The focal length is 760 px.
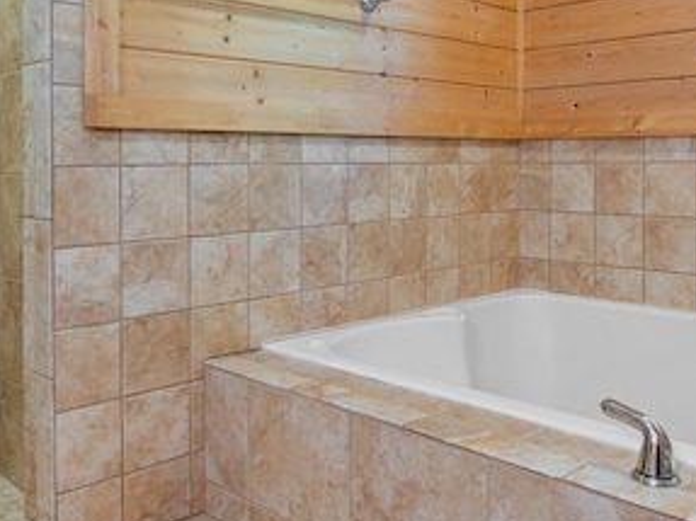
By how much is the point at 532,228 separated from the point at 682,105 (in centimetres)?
69

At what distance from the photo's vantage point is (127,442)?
5.61 ft

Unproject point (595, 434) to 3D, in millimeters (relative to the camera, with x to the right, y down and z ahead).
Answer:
(411, 283, 1284)

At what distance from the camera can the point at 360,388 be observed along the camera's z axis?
1.57m

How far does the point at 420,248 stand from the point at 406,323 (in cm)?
29

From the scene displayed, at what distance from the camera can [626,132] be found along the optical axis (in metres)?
2.39

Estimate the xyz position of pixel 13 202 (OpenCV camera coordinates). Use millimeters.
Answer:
(-1054, -194, 2445)

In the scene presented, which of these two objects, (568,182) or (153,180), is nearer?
(153,180)

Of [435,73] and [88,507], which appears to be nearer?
[88,507]

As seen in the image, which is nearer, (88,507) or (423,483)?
(423,483)

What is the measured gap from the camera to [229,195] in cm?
185

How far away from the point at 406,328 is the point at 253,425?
2.13 feet

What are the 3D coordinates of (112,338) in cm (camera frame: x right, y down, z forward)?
(-50, 16, 167)

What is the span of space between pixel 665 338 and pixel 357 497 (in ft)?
4.09

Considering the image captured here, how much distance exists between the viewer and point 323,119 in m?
2.04

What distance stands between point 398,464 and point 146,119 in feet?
2.91

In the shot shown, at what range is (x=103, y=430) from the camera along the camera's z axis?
1.68m

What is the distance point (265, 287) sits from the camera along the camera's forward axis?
1947 mm

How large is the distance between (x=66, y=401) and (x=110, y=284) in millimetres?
244

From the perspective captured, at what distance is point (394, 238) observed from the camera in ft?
7.48

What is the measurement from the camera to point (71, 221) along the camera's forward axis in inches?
62.4

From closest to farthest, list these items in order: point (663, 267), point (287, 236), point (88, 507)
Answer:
point (88, 507)
point (287, 236)
point (663, 267)

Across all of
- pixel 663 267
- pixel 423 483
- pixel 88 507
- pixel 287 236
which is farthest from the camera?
pixel 663 267
